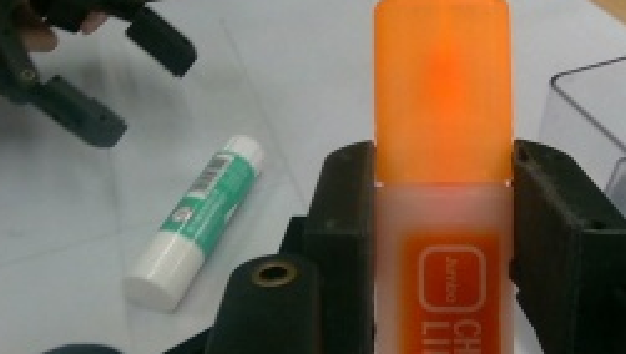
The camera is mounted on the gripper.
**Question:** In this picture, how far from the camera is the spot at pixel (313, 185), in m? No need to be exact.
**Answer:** 0.30 m

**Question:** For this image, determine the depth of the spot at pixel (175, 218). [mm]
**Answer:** 262 mm

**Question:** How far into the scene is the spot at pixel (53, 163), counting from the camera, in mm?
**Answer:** 335 mm

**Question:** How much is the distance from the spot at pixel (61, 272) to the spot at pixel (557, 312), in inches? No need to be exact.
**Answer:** 10 in

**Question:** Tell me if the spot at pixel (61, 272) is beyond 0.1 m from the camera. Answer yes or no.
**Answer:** Yes

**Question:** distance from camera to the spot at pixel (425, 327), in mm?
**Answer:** 90 mm

